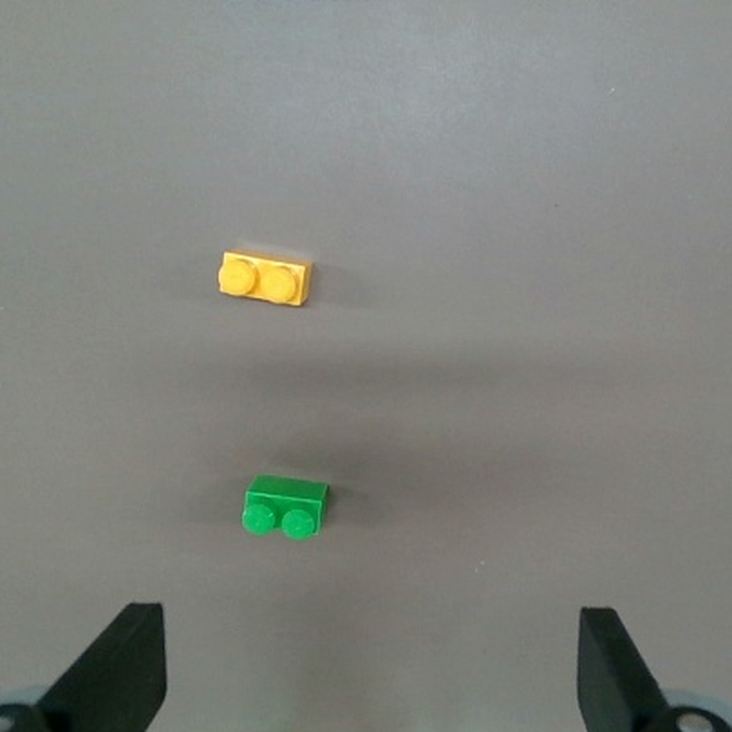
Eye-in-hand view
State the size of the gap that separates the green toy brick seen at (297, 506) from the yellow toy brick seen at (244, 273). 6 inches.
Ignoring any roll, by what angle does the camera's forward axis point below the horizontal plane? 75 degrees.
